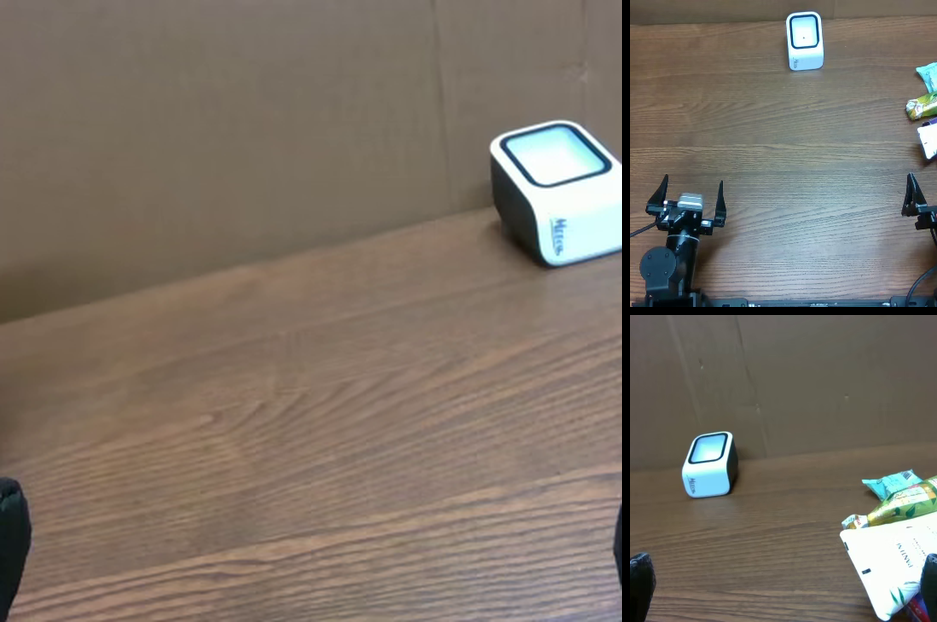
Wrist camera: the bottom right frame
required lateral move for the scanner at x=710, y=465 ... left
the scanner at x=710, y=465 observed depth (inches) ... 20.0
